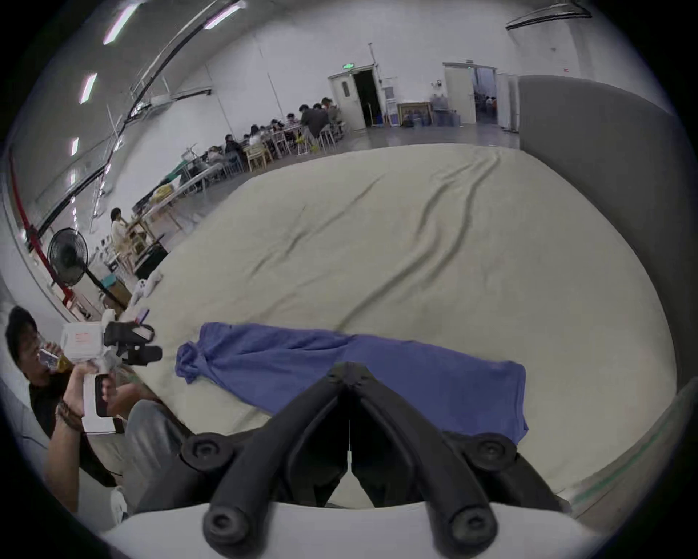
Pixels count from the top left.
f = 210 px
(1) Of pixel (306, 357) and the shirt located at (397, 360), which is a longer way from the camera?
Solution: Pixel (306, 357).
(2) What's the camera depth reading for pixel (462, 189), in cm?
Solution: 54.5 centimeters.
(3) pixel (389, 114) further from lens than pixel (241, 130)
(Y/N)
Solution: N.
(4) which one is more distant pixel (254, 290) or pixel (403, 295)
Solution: Pixel (254, 290).
